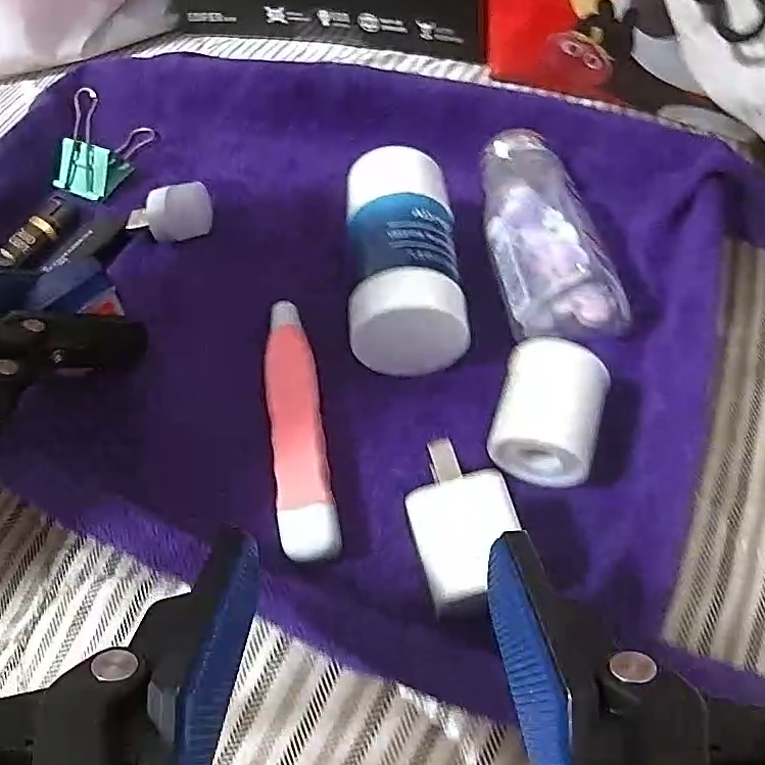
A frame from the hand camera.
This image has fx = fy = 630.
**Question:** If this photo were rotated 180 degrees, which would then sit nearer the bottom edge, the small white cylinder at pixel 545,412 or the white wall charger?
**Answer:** The small white cylinder.

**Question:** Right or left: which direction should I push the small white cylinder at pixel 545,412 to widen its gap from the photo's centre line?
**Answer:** Right.

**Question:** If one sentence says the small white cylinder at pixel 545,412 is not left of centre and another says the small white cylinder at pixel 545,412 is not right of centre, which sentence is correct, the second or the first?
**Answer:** The first.

